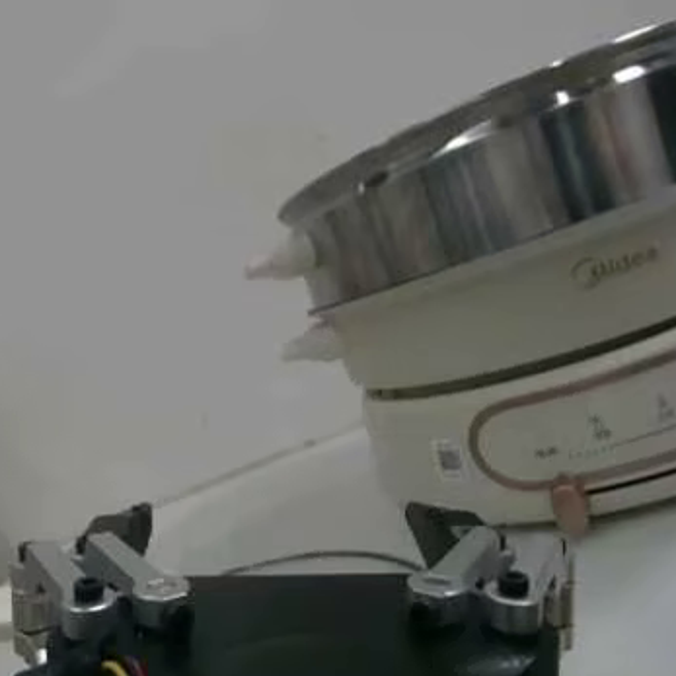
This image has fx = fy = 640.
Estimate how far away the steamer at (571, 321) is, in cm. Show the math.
True size ≈ 21.0 cm
Endpoints: (478, 95), (645, 502)
Size in pixels = √((645 - 478)² + (502 - 95)²) = 440 px
Distance from the camera = focal length · true size / size in pixels = 640 · 21.0 / 440 = 30.5 cm
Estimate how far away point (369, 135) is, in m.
0.724
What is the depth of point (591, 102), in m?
0.287
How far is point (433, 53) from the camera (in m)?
0.717
